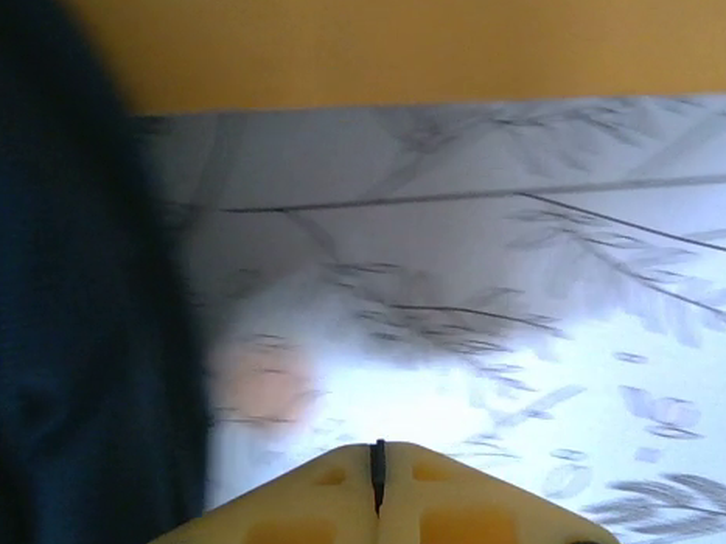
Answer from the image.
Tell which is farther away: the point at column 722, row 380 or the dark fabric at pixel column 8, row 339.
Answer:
That would be the point at column 722, row 380.
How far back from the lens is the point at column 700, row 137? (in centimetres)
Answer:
About 8.8 cm from the camera.
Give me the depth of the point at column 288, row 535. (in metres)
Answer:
Estimated at 0.073 m.
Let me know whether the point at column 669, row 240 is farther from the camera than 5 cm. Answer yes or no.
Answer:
Yes.
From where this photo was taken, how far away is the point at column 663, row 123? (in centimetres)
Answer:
8.8 cm, roughly.
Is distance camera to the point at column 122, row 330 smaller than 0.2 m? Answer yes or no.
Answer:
Yes.
